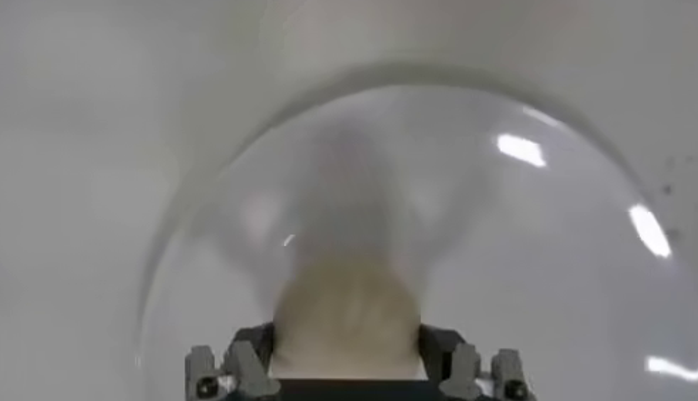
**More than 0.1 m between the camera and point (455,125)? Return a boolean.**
true

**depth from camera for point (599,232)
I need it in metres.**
0.294 m

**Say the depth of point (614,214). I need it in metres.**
0.296 m

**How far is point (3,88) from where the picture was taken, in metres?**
0.264 m

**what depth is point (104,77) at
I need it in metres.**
0.271 m

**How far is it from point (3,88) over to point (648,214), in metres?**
0.397 m

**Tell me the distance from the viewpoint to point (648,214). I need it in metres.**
0.297 m

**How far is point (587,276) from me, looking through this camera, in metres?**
0.291 m

